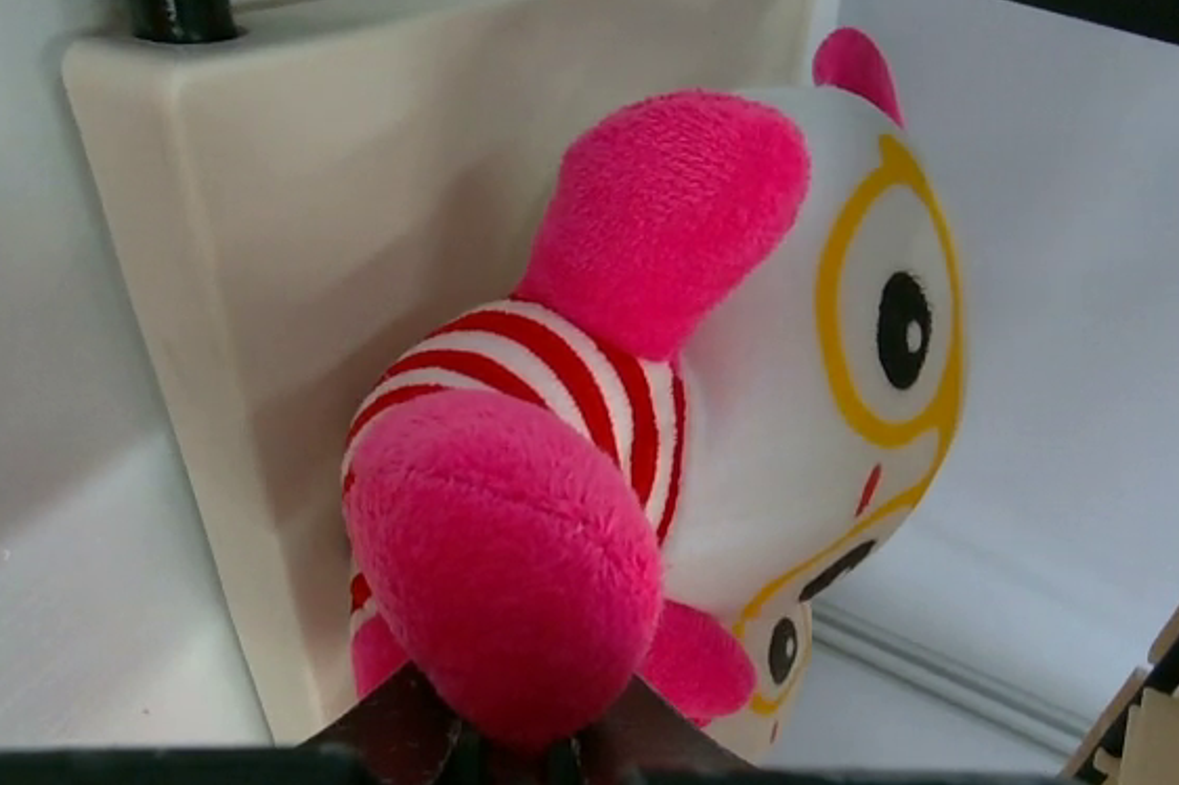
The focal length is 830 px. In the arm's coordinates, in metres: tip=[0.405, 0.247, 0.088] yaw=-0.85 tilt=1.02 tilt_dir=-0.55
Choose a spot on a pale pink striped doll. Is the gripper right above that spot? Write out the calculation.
Pale pink striped doll: at (718, 479)
Going straight down, the gripper lands at: (345, 508)
Error right in the image ≈ 0.024 m
Error up in the image ≈ 0.020 m
Image right, in the arm's axes = (cos(yaw), sin(yaw)) = (cos(-0.85), sin(-0.85)) = (0.660, -0.751)
Image up, in the arm's axes = (-sin(yaw), cos(yaw)) = (0.751, 0.660)
Move = error right × image right + error up × image up = 0.024 × (0.660, -0.751) + 0.020 × (0.751, 0.660) = (0.031, -0.005) m
Target = tip + move = (0.405, 0.247) + (0.031, -0.005) = (0.436, 0.242) m
Distance to move = √(0.031² + (-0.005)²) = 0.031 m
Lined up (within 0.02 m)? 0.031 ≥ 0.02, so no
